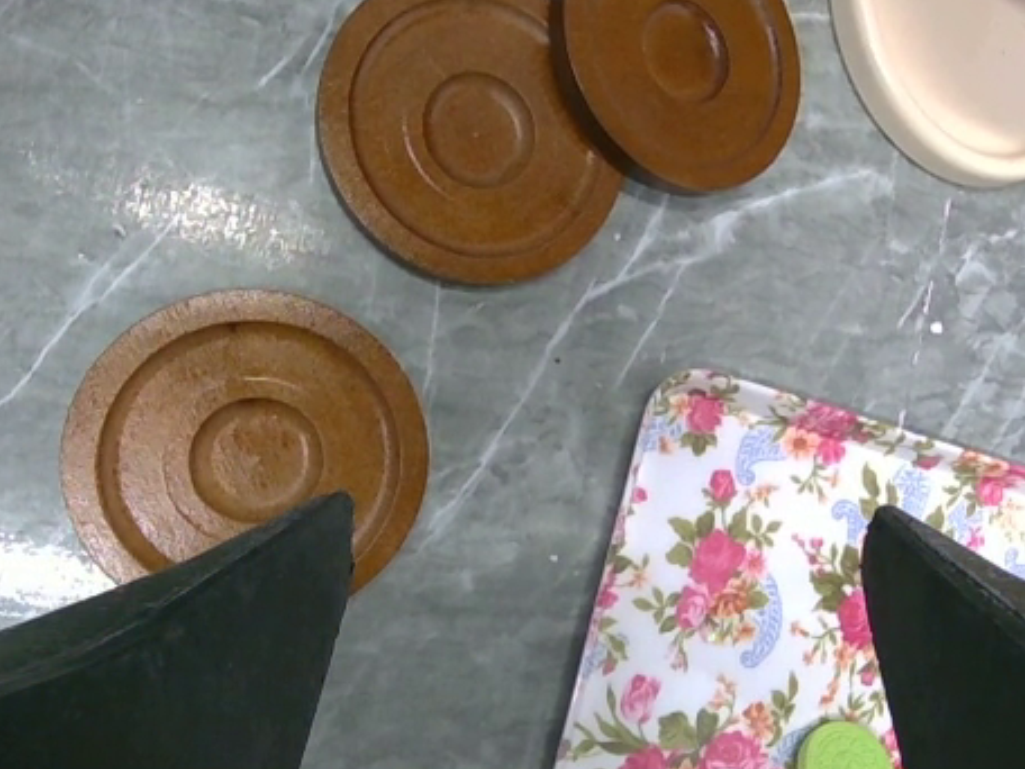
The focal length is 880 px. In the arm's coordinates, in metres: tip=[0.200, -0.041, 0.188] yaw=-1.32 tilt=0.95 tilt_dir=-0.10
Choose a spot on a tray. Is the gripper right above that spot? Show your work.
Tray: pixel (729, 641)
Where the gripper would land: (410, 456)
Offset right in the picture ≈ 0.133 m
Offset up in the picture ≈ -0.078 m
Picture right, in the arm's axes = (cos(yaw), sin(yaw)) = (cos(-1.32), sin(-1.32)) = (0.248, -0.969)
Picture up, in the arm's axes = (-sin(yaw), cos(yaw)) = (0.969, 0.248)
Move = offset right * picture right + offset up * picture up = 0.133 * (0.248, -0.969) + (-0.078) * (0.969, 0.248) = (-0.043, -0.148) m
Goal = tip + move = (0.200, -0.041) + (-0.043, -0.148) = (0.157, -0.189) m
Distance to move = sqrt((-0.043)^2 + (-0.148)^2) = 0.154 m
Lined up (within 0.02 m)? 0.154 >= 0.02, so no
